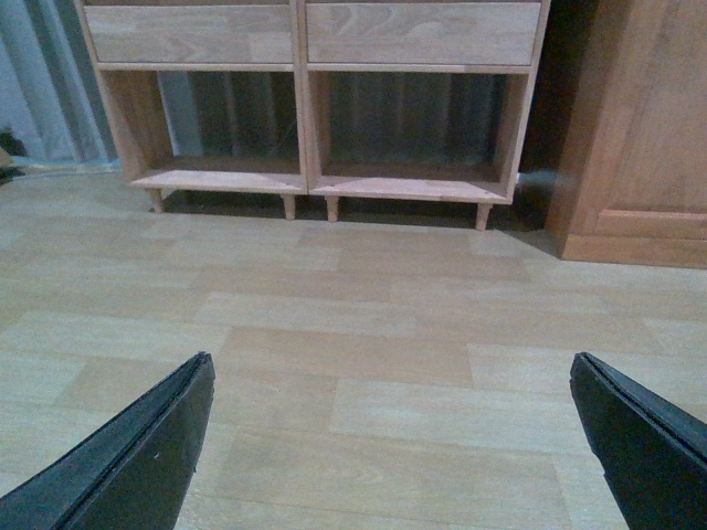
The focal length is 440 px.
how far pixel (x=619, y=112) from pixel (x=440, y=243)
Answer in mm.
Answer: ~519 mm
Need depth of pixel (x=445, y=464) from the camera. Answer in mm.
Answer: ~664 mm
How much greater is the camera distance to pixel (x=440, y=243) than to pixel (x=207, y=395)? Answer in mm.
Answer: ~1143 mm
In this picture, how far from the camera is pixel (x=619, y=112)? Answer in mm.
Answer: ~958 mm
Is it more than 600 mm from the camera to pixel (x=325, y=275)?
Answer: yes
How far away from the viewer does pixel (x=520, y=134) sit? Answer in mm.
Answer: ~1163 mm
In this picture, how far from the camera is pixel (x=600, y=243)? Answer in mm.
Answer: ~1116 mm
